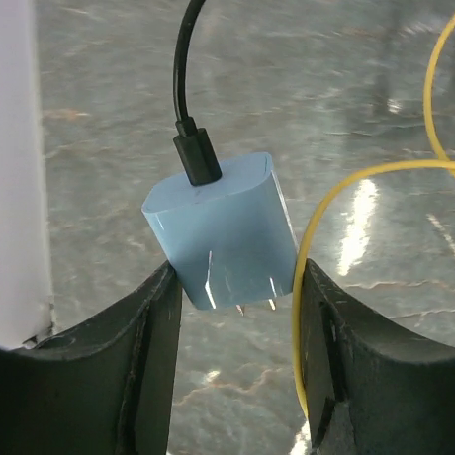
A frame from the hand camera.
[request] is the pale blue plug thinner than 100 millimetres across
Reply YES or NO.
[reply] YES.
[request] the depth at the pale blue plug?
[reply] Around 119 millimetres.
